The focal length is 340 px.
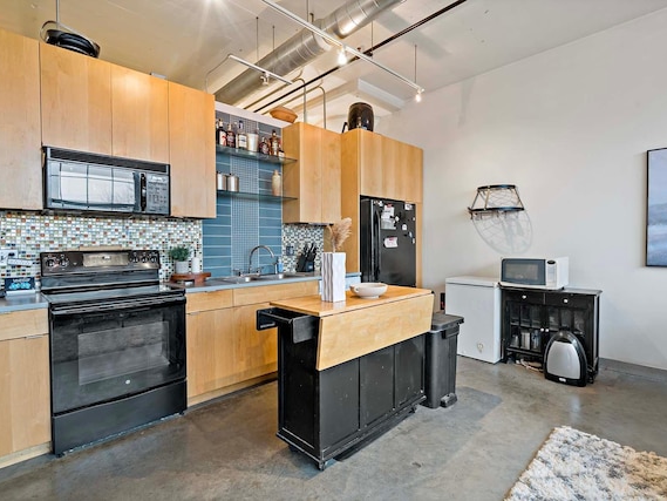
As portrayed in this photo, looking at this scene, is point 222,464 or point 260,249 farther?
point 260,249

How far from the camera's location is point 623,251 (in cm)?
344

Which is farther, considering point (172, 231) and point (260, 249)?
point (260, 249)

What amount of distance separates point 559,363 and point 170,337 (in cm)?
352

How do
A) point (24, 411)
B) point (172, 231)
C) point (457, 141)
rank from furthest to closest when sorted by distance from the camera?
1. point (457, 141)
2. point (172, 231)
3. point (24, 411)

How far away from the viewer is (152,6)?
322 cm

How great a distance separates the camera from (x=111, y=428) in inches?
92.8

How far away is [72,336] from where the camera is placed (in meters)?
2.23

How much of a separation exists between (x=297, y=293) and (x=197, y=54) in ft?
10.2

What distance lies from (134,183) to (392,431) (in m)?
2.75

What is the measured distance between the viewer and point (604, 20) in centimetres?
338

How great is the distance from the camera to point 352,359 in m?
2.14

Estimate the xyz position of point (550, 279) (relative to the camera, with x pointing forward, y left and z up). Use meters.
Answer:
(3.50, -2.28, -0.31)

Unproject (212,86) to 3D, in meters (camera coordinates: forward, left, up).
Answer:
(4.97, 1.75, 2.38)

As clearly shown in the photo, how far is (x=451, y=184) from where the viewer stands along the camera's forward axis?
480 centimetres

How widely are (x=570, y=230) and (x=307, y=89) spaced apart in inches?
158

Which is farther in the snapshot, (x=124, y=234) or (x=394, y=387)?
(x=124, y=234)

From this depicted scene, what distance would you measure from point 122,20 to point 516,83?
14.6 feet

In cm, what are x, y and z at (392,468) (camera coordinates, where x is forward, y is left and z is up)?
(202, -35, -130)

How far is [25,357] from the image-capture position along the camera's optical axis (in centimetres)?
210

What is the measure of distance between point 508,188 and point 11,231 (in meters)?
4.89

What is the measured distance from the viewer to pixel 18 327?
209cm

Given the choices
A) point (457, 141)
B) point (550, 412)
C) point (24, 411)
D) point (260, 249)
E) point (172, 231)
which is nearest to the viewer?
point (24, 411)
